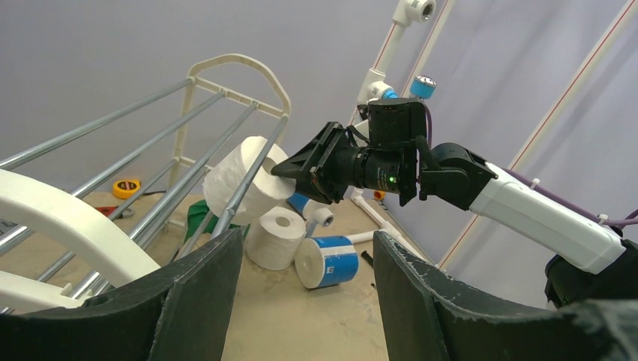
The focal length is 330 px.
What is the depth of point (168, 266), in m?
0.10
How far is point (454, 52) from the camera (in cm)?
101.2
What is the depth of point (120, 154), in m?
0.74
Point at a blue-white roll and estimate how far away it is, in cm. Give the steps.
Pixel: (331, 259)
Opposite edges: (295, 266), (358, 255)
Size in pixels = sqrt((358 - 295)^2 + (266 - 255)^2) = 64 px
True size ≈ 14.7 cm
Depth = focal length * true size / size in pixels = 330 * 14.7 / 64 = 75.8 cm
